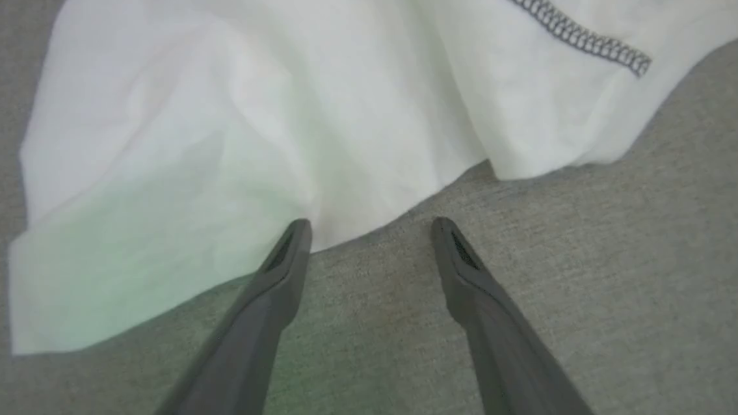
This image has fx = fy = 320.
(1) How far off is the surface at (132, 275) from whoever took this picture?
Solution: 10 cm.
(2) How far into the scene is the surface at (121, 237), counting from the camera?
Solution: 10 cm.
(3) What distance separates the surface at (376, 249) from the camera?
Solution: 11 cm.
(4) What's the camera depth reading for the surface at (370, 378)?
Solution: 11 cm.
